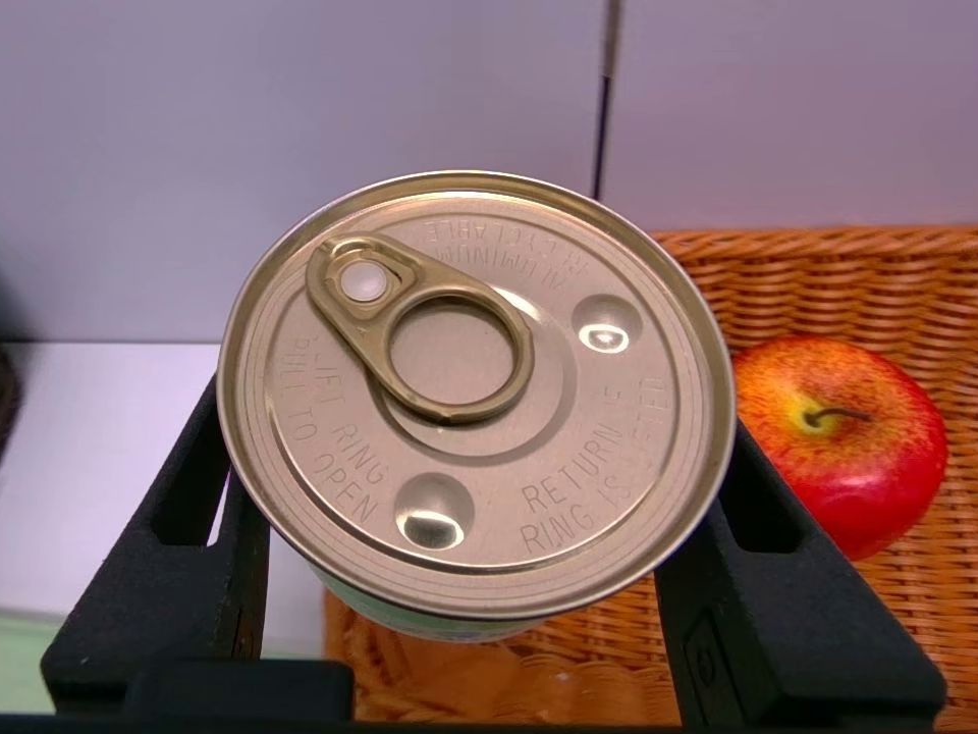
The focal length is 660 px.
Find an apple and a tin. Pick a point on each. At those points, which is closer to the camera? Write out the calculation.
Apple: pixel (840, 419), depth ≈ 21.8 cm
Tin: pixel (479, 383), depth ≈ 9.1 cm
Comparison: 9.1 < 21.8
Closer to the camera: tin
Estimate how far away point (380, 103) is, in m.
0.241
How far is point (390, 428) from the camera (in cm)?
8.8
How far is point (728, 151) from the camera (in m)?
0.237
